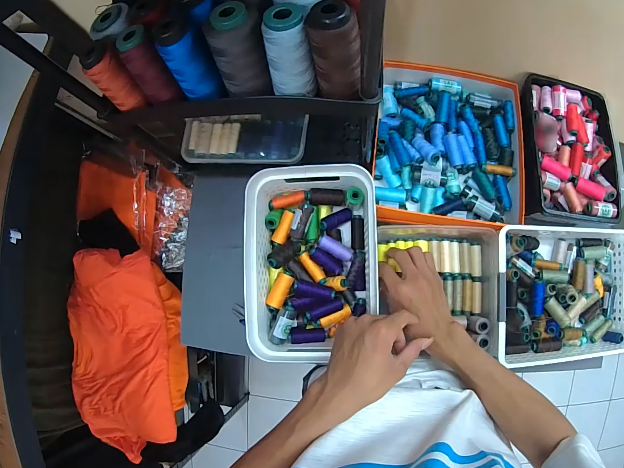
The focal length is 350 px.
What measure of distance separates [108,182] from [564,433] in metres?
0.919

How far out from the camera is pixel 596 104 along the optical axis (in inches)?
17.66

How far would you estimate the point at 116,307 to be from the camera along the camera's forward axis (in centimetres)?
67.4

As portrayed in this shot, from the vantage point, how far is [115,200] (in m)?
0.672

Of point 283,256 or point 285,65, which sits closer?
point 285,65

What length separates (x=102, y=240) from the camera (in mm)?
753

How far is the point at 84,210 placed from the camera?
698mm

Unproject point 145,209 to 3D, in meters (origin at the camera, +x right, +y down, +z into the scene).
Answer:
(-0.362, -0.057, 0.700)

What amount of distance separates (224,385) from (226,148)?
3.569 ft

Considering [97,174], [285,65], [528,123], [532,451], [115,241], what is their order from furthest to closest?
[115,241] > [97,174] > [528,123] > [532,451] > [285,65]

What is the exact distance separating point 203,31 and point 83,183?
0.634m

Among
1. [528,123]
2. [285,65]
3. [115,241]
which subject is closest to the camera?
[285,65]

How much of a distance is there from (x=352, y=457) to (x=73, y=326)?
72.9cm

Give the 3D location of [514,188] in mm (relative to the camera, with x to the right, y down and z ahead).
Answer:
(322, -79, 492)

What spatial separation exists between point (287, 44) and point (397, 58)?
30.9cm

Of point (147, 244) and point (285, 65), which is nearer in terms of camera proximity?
point (285, 65)

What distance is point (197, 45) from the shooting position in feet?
0.861

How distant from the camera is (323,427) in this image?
328 mm

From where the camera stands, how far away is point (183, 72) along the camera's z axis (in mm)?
287

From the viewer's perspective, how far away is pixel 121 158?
696 mm

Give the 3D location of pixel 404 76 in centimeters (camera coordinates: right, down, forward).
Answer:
(15.3, -27.5, 54.6)

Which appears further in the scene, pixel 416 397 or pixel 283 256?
pixel 283 256

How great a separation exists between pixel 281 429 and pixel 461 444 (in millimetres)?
200
